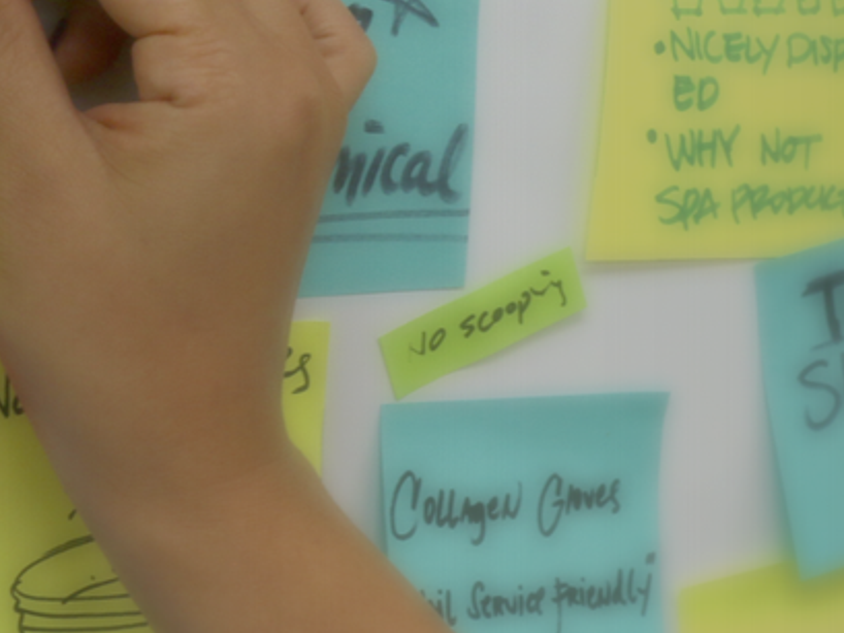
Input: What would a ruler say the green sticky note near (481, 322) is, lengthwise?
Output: 1.8 in
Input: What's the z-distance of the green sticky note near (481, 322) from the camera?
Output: 13.8 in
